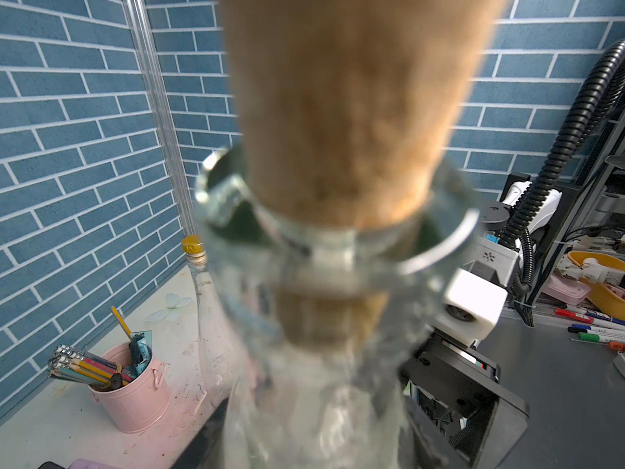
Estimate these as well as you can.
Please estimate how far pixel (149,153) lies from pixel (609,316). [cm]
About 127.7 cm, straight-line.
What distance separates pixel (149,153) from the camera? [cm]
Roughly 73.6 cm from the viewpoint.
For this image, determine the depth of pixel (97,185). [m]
The camera is 0.619 m from pixel (97,185).
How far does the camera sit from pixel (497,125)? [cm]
Pixel (497,125) sits about 55.6 cm away.
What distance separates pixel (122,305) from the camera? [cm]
I'd say 70.8 cm.
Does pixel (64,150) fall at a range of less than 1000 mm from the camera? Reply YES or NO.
YES
